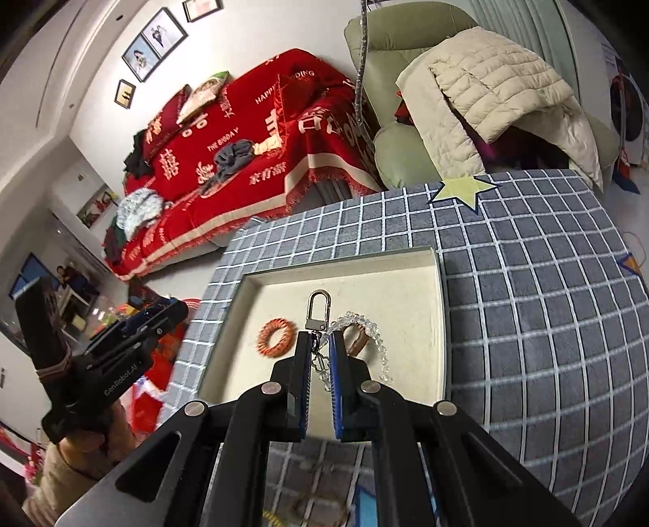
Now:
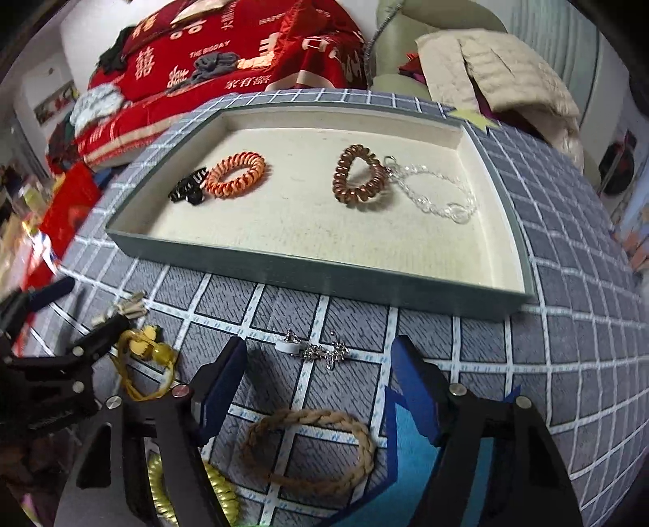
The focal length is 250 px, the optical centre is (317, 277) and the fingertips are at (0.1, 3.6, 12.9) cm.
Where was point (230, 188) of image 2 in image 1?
[274, 351]
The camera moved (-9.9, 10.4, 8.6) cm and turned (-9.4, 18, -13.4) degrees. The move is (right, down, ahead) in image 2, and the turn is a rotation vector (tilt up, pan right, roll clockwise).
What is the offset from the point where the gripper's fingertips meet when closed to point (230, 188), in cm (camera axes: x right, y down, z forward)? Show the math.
In image 1: (274, 351)
Lens distortion: too large to triangulate
Depth by eye ≈ 18.2 cm
Right of the camera ≈ -7.0 cm
Down from the camera ≈ -7.1 cm
Offset = (right, down, depth) - fingertips = (-7.0, -7.1, 18.2) - (0.1, 3.6, 12.9) = (-7.1, -10.7, 5.3) cm
Between the fingers? no
